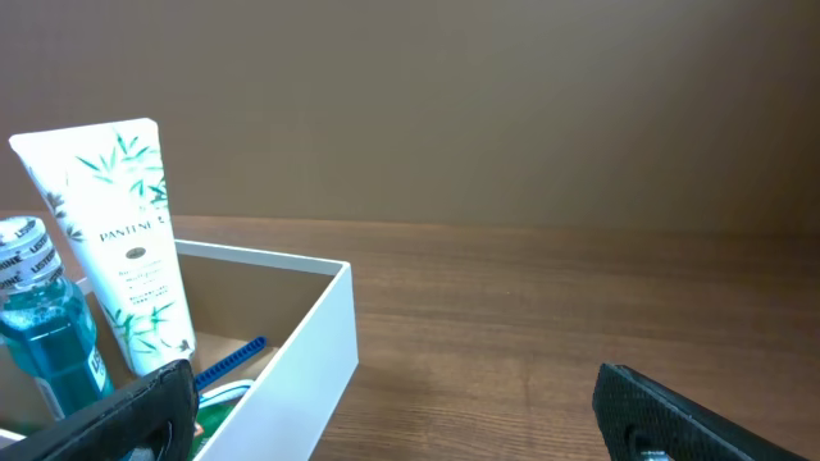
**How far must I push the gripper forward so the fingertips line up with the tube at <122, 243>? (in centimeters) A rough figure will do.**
about 17 cm

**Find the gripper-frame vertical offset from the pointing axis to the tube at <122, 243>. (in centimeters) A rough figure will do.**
down 5 cm

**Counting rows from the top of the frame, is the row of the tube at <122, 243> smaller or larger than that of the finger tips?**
smaller

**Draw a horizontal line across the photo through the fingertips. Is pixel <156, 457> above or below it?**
below

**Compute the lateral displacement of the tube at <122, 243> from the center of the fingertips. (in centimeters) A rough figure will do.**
left 19 cm

